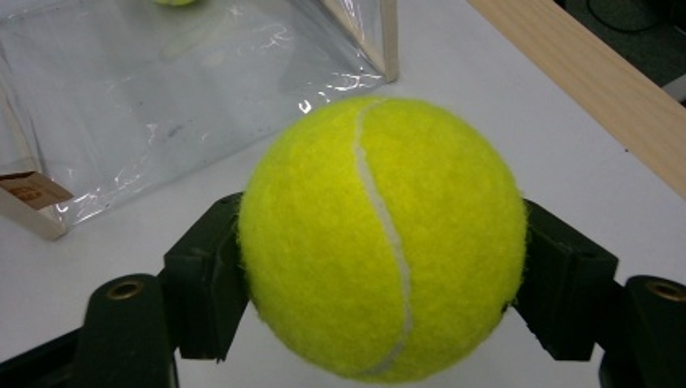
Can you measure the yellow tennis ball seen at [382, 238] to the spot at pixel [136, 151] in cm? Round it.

Just about 23 centimetres.

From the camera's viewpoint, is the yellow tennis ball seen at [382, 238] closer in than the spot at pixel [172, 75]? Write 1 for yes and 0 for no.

1

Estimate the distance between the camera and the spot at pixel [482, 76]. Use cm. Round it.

Around 27 centimetres.

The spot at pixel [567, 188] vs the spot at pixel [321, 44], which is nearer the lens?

Closer: the spot at pixel [567, 188]

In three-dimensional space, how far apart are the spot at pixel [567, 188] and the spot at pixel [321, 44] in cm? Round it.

approx 21 centimetres

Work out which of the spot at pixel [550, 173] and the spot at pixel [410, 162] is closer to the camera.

Should be the spot at pixel [410, 162].

